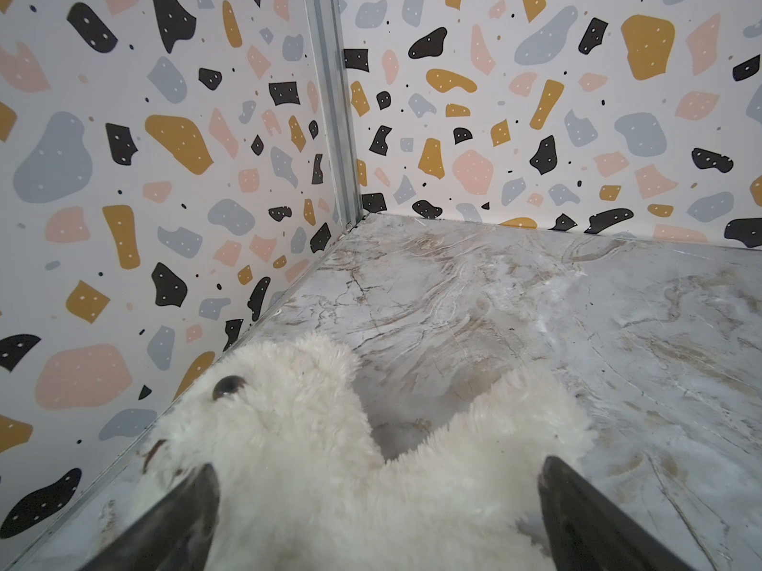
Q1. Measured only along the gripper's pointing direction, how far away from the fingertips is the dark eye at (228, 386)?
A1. Around 6.2 cm.

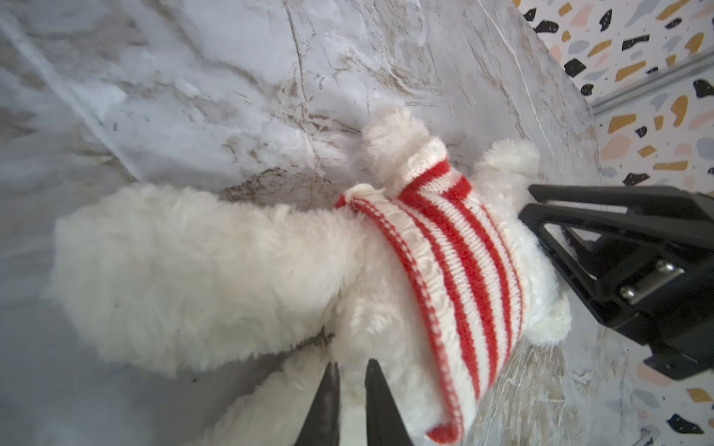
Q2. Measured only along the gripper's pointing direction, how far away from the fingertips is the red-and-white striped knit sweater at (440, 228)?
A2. Around 4.3 cm.

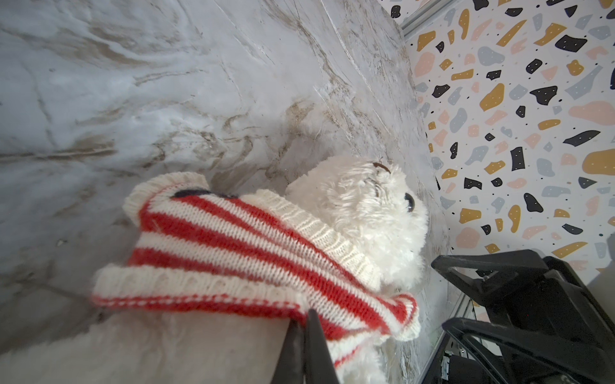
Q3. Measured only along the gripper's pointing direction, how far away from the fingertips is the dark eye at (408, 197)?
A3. Around 8.1 cm.

